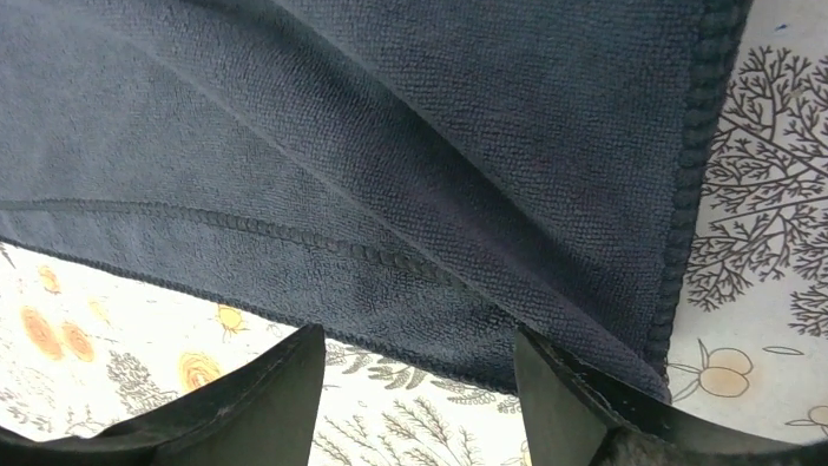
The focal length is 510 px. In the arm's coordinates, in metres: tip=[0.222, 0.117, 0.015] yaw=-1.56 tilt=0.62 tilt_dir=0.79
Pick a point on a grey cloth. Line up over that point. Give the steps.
Grey cloth: pixel (387, 162)
Spot straight below the gripper: (439, 312)
Gap right in the image ≈ -0.014 m
Gap up in the image ≈ 0.047 m
Image right, in the arm's axes = (cos(yaw), sin(yaw)) = (cos(-1.56), sin(-1.56)) = (0.011, -1.000)
Image up, in the arm's axes = (-sin(yaw), cos(yaw)) = (1.000, 0.011)
Move = gap right × image right + gap up × image up = -0.014 × (0.011, -1.000) + 0.047 × (1.000, 0.011) = (0.047, 0.015) m
Target = tip + move = (0.222, 0.117) + (0.047, 0.015) = (0.269, 0.132) m
Length of the move = √(0.047² + 0.015²) = 0.049 m
Lined up to begin with (within 0.02 m)? 0.049 ≥ 0.02, so no
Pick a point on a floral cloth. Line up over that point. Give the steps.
Floral cloth: pixel (65, 347)
Spot straight below the gripper: (439, 312)
Gap right in the image ≈ -0.249 m
Gap up in the image ≈ -0.092 m
Image right, in the arm's axes = (cos(yaw), sin(yaw)) = (cos(-1.56), sin(-1.56)) = (0.011, -1.000)
Image up, in the arm's axes = (-sin(yaw), cos(yaw)) = (1.000, 0.011)
Move = gap right × image right + gap up × image up = -0.249 × (0.011, -1.000) + (-0.092) × (1.000, 0.011) = (-0.095, 0.248) m
Target = tip + move = (0.222, 0.117) + (-0.095, 0.248) = (0.127, 0.365) m
Length of the move = √((-0.095)² + 0.248²) = 0.266 m
Lined up to begin with (within 0.02 m)? 0.266 ≥ 0.02, so no
